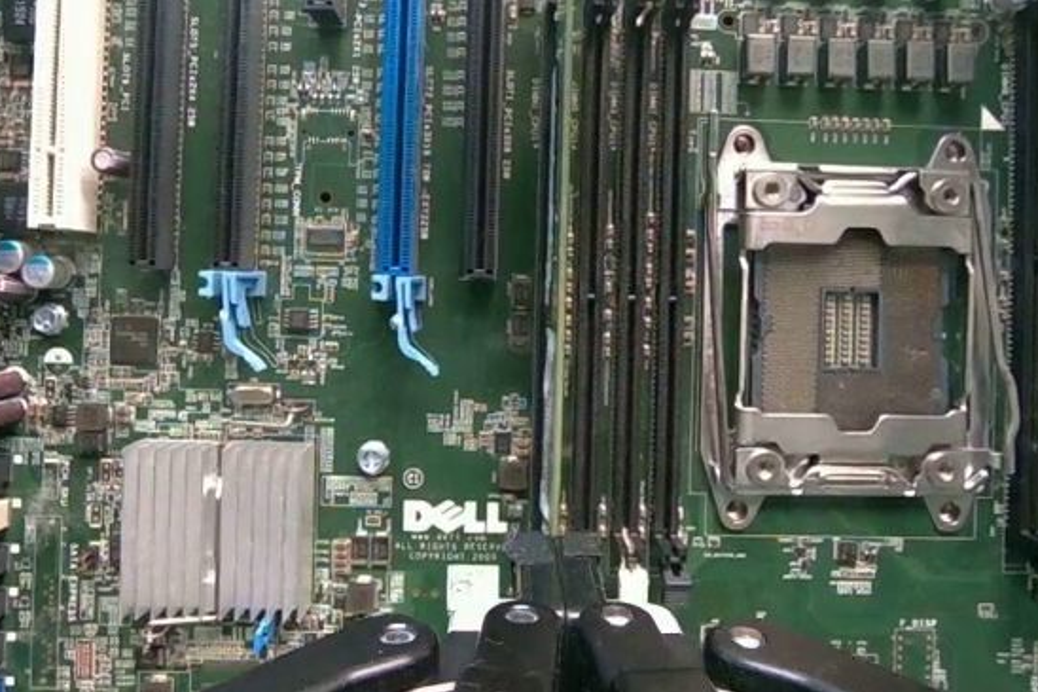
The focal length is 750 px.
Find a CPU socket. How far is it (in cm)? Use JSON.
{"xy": [849, 378], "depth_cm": 19.1}
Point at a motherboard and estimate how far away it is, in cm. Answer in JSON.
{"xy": [446, 184], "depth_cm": 19.2}
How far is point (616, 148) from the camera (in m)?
0.192
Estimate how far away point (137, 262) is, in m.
0.179
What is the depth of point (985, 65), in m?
0.196
